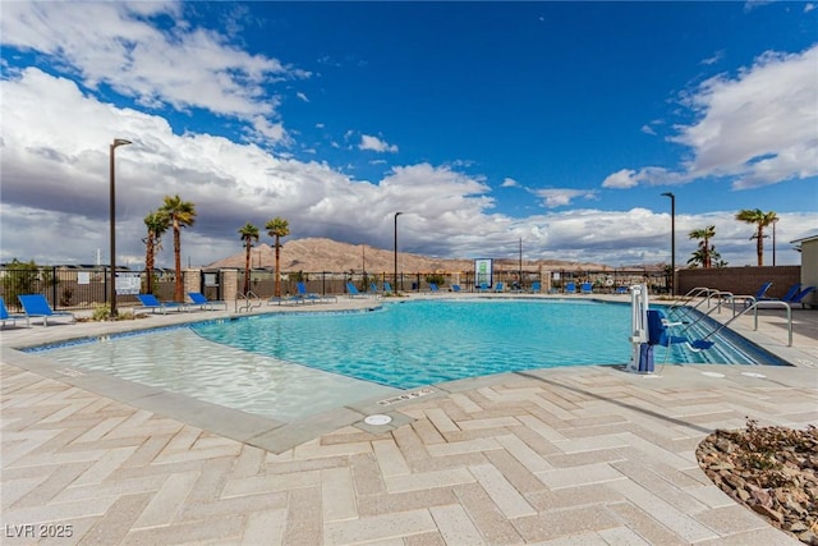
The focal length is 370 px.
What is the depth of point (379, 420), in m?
3.090
